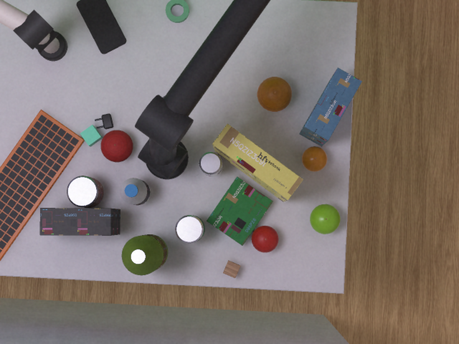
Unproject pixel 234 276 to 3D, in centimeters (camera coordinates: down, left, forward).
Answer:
(25.1, -1.3, 263.2)

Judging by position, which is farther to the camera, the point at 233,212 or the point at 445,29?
the point at 445,29

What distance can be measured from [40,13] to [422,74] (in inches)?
50.30

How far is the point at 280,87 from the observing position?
102.68 inches

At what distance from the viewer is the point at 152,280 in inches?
104.94

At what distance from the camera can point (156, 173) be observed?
8.667 ft

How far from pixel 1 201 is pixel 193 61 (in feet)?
2.474

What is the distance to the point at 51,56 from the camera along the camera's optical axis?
265.6cm

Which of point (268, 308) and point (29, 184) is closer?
point (29, 184)

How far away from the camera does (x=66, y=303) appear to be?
10.825 feet

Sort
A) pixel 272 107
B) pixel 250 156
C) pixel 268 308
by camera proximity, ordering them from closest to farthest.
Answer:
1. pixel 250 156
2. pixel 272 107
3. pixel 268 308

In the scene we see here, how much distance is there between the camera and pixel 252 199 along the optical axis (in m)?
2.646

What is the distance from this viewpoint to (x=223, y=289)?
11.097ft

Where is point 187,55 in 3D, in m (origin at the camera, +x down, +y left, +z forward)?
(-0.284, 0.102, 2.689)

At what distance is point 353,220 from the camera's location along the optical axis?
3.388 metres

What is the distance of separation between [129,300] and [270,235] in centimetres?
90.6

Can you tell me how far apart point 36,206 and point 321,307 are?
1.088 metres
